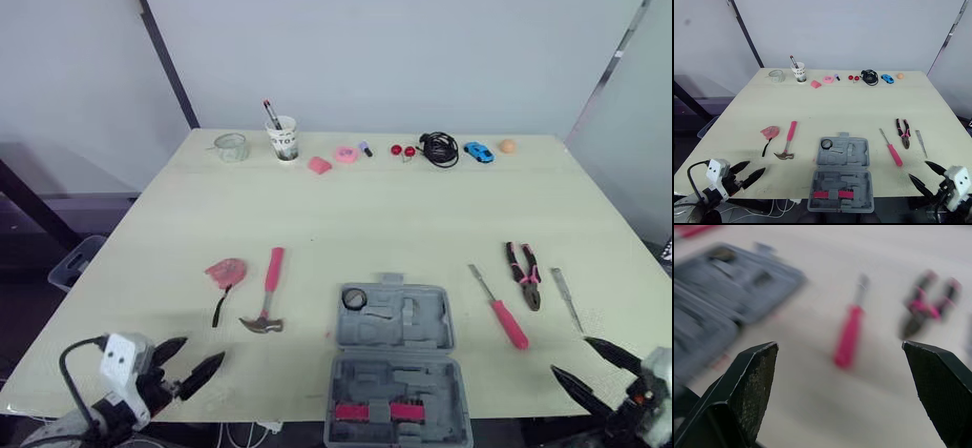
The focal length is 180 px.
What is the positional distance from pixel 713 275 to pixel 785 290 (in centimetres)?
12.6

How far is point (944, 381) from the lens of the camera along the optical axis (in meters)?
0.066

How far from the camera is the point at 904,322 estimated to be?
0.768 feet

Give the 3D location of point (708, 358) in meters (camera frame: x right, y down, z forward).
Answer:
(-0.118, 0.021, 0.183)

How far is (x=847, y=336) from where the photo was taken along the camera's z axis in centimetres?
21.1

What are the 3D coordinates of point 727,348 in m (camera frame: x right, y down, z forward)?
(-0.107, 0.013, 0.201)

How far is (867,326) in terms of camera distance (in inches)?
9.11

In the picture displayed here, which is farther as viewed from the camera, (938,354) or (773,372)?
(773,372)

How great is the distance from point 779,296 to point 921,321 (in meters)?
0.188

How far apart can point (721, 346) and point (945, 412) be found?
200mm

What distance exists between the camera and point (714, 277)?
278 millimetres

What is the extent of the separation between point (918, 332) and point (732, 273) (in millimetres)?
283

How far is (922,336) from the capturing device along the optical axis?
0.221m

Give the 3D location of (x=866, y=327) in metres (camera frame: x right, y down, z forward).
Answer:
(0.054, -0.013, 0.231)

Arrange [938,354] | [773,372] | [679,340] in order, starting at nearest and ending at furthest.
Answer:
[938,354], [773,372], [679,340]

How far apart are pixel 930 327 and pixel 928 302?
0.046 m

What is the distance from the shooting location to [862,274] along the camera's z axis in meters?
0.301

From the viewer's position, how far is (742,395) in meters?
0.061

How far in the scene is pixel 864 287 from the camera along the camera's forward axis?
0.278 m

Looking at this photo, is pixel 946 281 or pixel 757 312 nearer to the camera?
pixel 757 312

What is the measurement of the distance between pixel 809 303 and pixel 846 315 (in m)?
0.055

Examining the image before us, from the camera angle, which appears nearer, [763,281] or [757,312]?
[757,312]

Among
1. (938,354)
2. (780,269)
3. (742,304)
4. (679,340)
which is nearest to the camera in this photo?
(938,354)
